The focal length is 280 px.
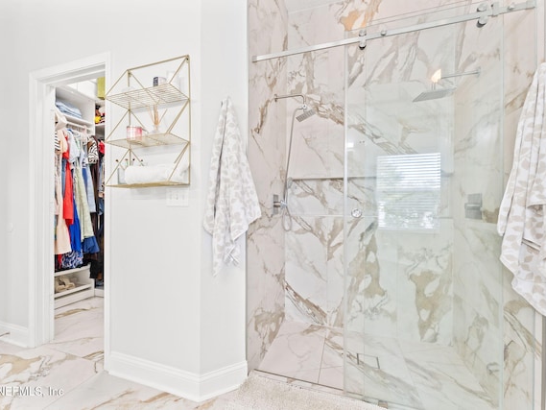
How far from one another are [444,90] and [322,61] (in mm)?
1363

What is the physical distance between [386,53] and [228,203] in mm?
1201

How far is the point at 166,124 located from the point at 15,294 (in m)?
1.90

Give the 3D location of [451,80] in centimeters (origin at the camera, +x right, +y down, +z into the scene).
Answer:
(94, -66, 150)

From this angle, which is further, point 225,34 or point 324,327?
point 324,327

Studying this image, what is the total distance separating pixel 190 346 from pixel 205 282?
376 millimetres

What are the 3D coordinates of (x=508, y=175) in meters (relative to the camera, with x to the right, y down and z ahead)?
(1.14, -0.14, 1.39)

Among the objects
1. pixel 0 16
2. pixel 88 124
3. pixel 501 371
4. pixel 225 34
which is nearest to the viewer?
pixel 501 371

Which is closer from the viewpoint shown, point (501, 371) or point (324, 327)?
point (501, 371)

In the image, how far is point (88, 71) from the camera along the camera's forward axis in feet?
6.15

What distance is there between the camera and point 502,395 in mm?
1371

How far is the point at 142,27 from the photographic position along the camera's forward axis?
5.50 feet

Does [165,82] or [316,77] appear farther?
[316,77]

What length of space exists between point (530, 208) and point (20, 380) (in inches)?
116

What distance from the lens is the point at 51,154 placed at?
6.94ft

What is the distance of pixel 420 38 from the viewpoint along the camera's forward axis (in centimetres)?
152

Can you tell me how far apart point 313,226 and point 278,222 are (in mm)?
362

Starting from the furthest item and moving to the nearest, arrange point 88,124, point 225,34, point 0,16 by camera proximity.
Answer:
point 88,124 → point 0,16 → point 225,34

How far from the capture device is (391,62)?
1.55 meters

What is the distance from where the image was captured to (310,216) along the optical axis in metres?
2.60

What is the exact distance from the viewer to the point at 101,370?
1.80 metres

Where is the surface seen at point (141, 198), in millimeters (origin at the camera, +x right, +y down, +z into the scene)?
(-816, -42, 1700)

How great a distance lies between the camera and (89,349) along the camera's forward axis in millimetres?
2041
